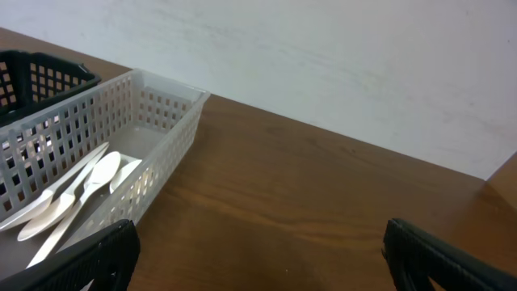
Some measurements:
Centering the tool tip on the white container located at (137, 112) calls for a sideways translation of 191 millimeters left.
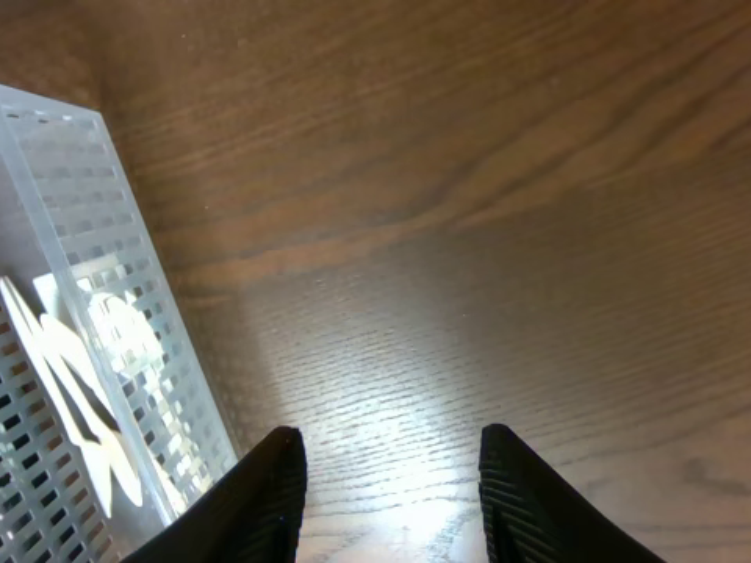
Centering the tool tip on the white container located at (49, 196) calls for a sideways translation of 147 millimeters left.
